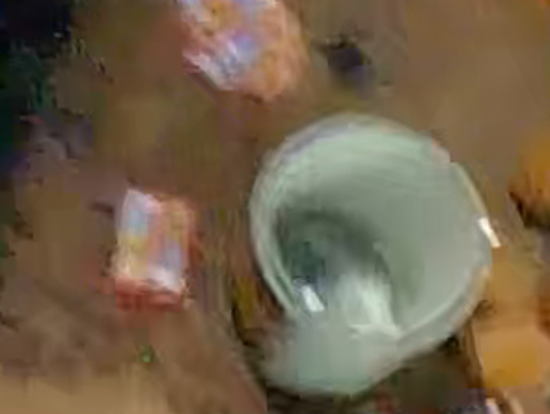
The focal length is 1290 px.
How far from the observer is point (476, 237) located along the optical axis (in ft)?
2.404

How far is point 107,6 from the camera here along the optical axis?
780 millimetres

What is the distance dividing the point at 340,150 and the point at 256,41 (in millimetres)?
178

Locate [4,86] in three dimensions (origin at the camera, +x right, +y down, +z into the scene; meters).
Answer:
(-0.165, -0.074, 0.780)

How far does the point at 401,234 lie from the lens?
0.737 meters

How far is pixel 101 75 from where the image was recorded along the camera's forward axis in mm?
791

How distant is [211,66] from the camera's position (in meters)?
0.798

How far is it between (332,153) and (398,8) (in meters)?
0.239

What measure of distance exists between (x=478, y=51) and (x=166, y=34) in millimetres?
226

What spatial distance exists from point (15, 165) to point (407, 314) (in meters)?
0.242

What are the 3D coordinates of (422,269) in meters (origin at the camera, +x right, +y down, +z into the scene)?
(0.082, 0.035, 0.734)

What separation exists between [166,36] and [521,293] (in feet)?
0.850

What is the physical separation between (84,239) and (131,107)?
112mm

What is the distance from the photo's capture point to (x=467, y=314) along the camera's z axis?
0.727 metres

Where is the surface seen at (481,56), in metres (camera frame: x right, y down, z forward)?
(0.138, -0.101, 0.887)

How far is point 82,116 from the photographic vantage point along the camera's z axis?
2.574 ft

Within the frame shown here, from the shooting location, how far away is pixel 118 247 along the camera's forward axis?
72.1 cm

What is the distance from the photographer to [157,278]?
72.2 cm
